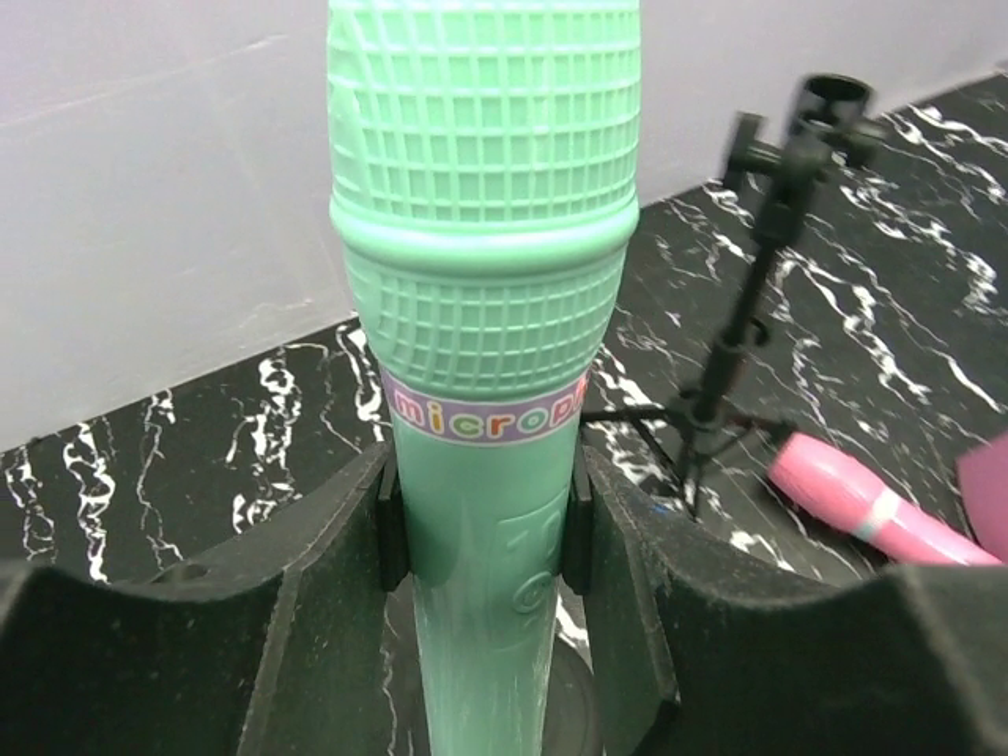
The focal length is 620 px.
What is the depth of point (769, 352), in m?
0.488
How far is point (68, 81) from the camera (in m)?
0.340
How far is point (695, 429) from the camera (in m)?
0.353
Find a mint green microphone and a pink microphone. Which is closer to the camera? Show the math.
Mint green microphone: pixel (484, 118), depth: about 6.7 cm
Pink microphone: pixel (824, 479), depth: about 38.3 cm
Comparison: 6.7 < 38.3
Closer to the camera: mint green microphone
